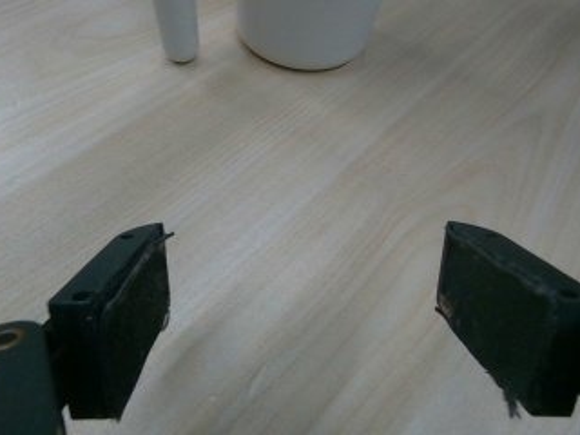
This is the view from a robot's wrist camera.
Is pixel x=521, y=48 located more distant from the camera compared to the white cup located at x=307, y=31? Reply YES or NO.
Answer: YES
Work out how far pixel x=283, y=44 is from the camera's viewpoint. I need it in centimeters. Just the number.
Answer: 18.0
How far off is pixel x=28, y=96 from whoever took this picture, in centimeters? Just the number.
Answer: 16.7
how far away is pixel x=274, y=67 from the camera in this shot
I need it in centimeters. Just the number.
Answer: 19.5
From the camera, how far is pixel x=289, y=118, in centimeters? Just the number.
Answer: 17.7
Distance of pixel x=434, y=220 from camera < 6.4 centimeters? Reply YES or NO.
Answer: NO
